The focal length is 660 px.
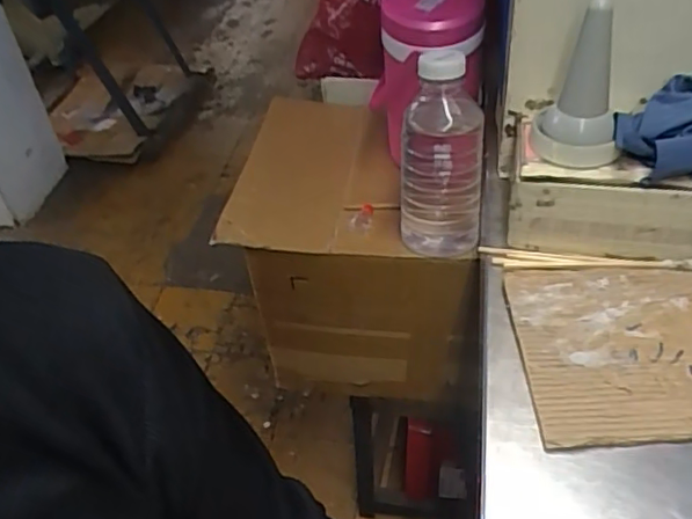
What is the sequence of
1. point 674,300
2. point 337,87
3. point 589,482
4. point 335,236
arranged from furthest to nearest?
point 337,87, point 335,236, point 674,300, point 589,482

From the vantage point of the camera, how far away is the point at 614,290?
58.8cm

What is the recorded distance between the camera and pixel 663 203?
0.579 m

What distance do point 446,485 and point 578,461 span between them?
74.5 cm

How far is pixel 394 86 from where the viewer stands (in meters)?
0.789

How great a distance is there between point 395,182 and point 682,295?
0.421 metres

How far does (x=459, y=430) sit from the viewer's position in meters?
1.058

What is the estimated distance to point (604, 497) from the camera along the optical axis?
1.488ft

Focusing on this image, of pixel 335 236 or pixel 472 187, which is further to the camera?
pixel 335 236

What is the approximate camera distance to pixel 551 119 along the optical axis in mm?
619

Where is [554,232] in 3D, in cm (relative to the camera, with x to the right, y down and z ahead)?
(19.7, -2.6, 62.5)

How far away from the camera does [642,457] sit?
0.477 m

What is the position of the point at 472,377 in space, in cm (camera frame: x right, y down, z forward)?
(17.6, 16.4, 92.6)

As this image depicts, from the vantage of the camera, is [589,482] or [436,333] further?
[436,333]

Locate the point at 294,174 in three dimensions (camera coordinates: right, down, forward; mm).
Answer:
(-74, -123, 960)

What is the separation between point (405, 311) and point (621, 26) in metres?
0.408

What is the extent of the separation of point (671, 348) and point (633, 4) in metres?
0.299

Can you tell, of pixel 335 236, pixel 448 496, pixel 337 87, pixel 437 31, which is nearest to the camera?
pixel 437 31

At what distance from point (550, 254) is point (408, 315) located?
0.833ft

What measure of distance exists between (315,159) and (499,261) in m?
0.425

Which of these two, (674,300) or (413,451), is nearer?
(674,300)

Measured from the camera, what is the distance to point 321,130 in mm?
1009

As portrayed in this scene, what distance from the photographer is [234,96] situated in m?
2.675
